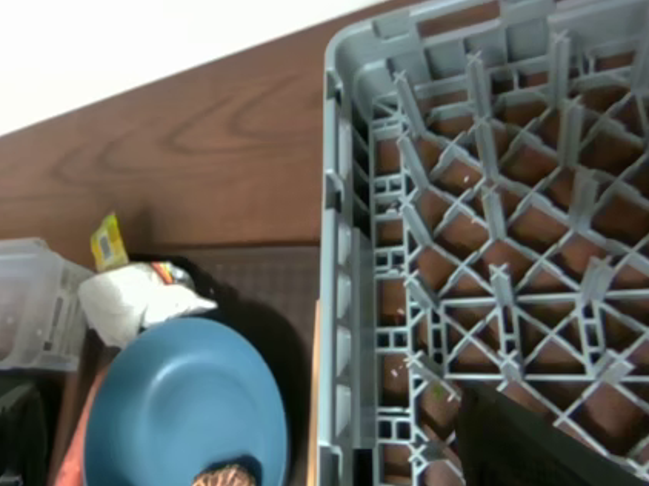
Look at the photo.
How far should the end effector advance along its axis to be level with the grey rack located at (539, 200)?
11.1 inches.
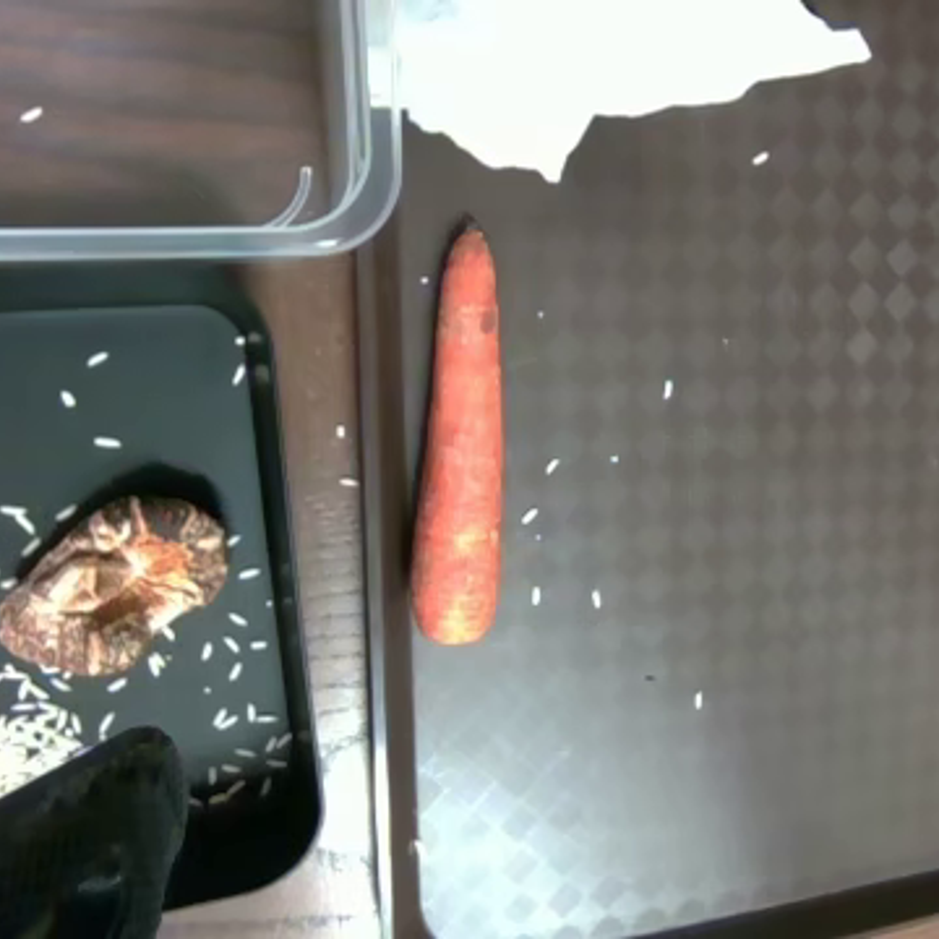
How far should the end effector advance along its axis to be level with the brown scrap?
5.4 inches.
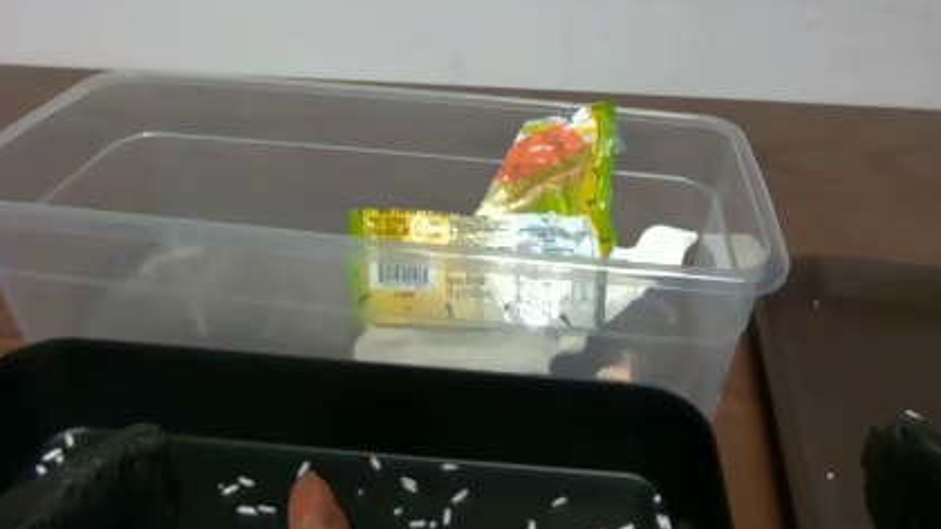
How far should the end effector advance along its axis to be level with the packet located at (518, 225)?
8.5 inches.
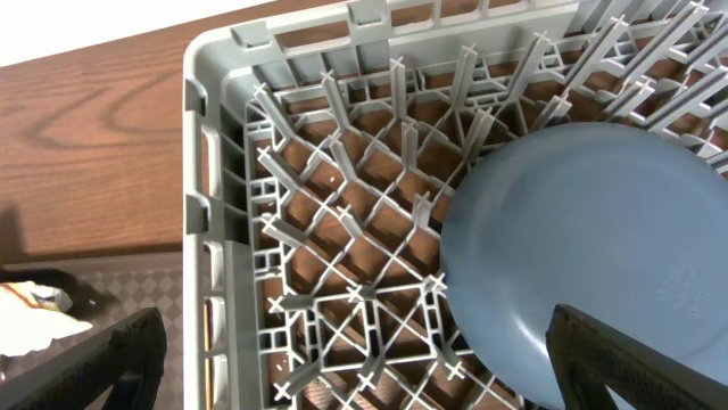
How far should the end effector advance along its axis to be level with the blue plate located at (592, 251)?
4.4 inches.
